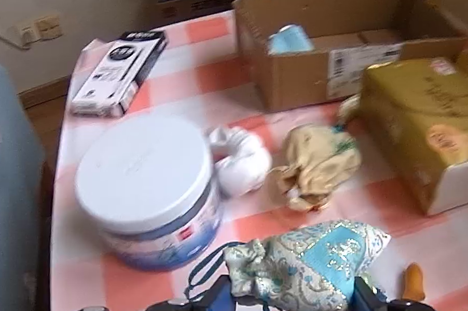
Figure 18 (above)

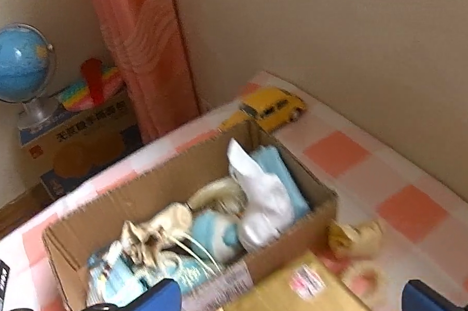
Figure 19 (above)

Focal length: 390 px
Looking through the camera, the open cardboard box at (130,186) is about 33.1 cm away.
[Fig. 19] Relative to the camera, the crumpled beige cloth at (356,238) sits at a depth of 29.7 cm.
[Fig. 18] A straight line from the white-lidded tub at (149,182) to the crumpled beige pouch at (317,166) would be 12.6 cm long.
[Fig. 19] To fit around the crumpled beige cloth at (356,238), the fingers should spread 4.6 cm.
